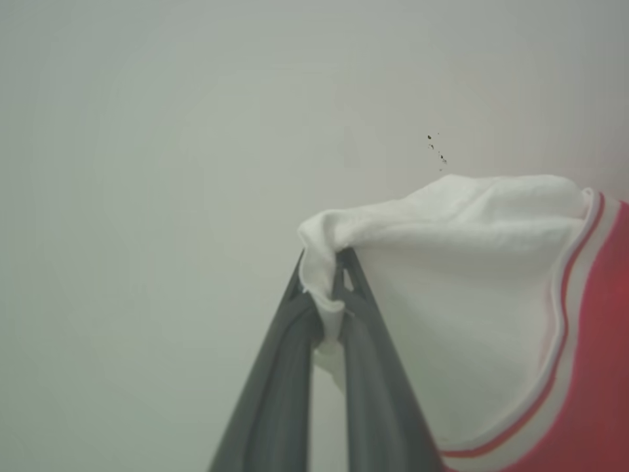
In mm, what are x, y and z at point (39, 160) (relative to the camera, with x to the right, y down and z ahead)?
(-287, -79, 347)

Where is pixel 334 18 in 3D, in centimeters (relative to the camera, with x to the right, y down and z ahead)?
(2.1, -23.2, 33.1)

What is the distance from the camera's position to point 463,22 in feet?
1.06

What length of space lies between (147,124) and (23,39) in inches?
6.88

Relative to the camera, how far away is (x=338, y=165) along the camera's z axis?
1.085ft

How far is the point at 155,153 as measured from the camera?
13.42 inches

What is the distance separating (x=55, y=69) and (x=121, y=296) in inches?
10.17

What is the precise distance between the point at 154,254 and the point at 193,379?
0.13m

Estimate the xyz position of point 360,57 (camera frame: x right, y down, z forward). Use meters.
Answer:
(0.048, -0.189, 0.329)

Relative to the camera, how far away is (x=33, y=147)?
34.9cm

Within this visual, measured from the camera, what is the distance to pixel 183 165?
338 millimetres

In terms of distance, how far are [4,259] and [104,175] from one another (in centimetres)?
13.0

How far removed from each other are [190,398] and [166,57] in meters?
0.35

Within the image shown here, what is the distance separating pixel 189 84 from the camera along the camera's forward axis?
342 millimetres

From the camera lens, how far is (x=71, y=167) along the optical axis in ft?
1.14

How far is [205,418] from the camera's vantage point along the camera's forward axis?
13.14 inches

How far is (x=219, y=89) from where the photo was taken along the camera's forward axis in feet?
1.11

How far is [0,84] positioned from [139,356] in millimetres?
324
